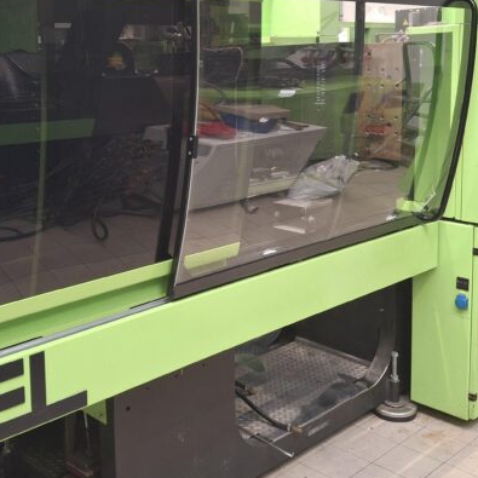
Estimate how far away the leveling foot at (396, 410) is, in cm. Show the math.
Endpoints: (375, 413), (417, 410)
Actual span ≈ 19.3 cm
Span in the image = sqrt((417 - 375)^2 + (413 - 410)^2) = 42 px
Focal length ≈ 700 px
Depth = focal length * actual span / span in the image = 700 * 19.3 / 42 = 321.7 cm
